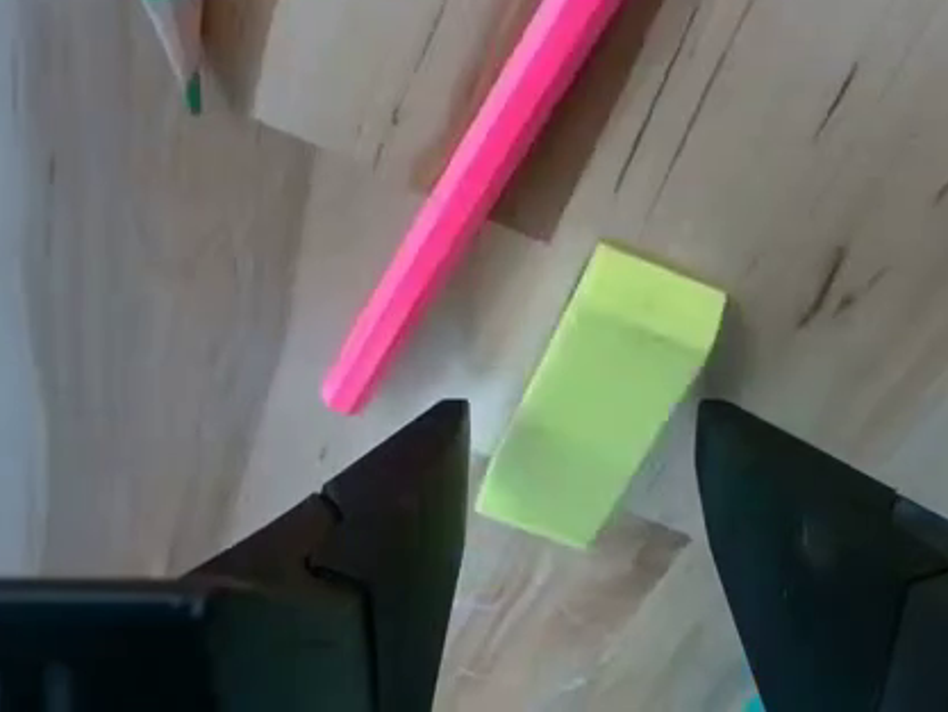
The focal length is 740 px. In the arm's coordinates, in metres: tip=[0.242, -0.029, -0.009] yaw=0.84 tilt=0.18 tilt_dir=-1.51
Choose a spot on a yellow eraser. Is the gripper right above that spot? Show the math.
Yellow eraser: pixel (601, 394)
Going straight down, the gripper lands at: (596, 434)
Gap right in the picture ≈ 0.000 m
Gap up in the picture ≈ 0.008 m
Picture right, in the arm's axes = (cos(yaw), sin(yaw)) = (cos(0.84), sin(0.84)) = (0.667, 0.745)
Picture up, in the arm's axes = (-sin(yaw), cos(yaw)) = (-0.745, 0.667)
Move = gap right × picture right + gap up × picture up = 0.000 × (0.667, 0.745) + 0.008 × (-0.745, 0.667) = (-0.006, 0.005) m
Goal = tip + move = (0.242, -0.029) + (-0.006, 0.005) = (0.236, -0.024) m
Length of the move = √((-0.006)² + 0.005²) = 0.008 m
Lined up (within 0.02 m)? 0.008 < 0.02, so yes
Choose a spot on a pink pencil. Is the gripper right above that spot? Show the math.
Pink pencil: pixel (503, 133)
Going straight down, the gripper lands at: (596, 434)
Gap right in the picture ≈ -0.014 m
Gap up in the picture ≈ 0.045 m
Picture right, in the arm's axes = (cos(yaw), sin(yaw)) = (cos(0.84), sin(0.84)) = (0.667, 0.745)
Picture up, in the arm's axes = (-sin(yaw), cos(yaw)) = (-0.745, 0.667)
Move = gap right × picture right + gap up × picture up = -0.014 × (0.667, 0.745) + 0.045 × (-0.745, 0.667) = (-0.043, 0.020) m
Goal = tip + move = (0.242, -0.029) + (-0.043, 0.020) = (0.199, -0.009) m
Length of the move = √((-0.043)² + 0.020²) = 0.047 m
Lined up (within 0.02 m)? 0.047 ≥ 0.02, so no
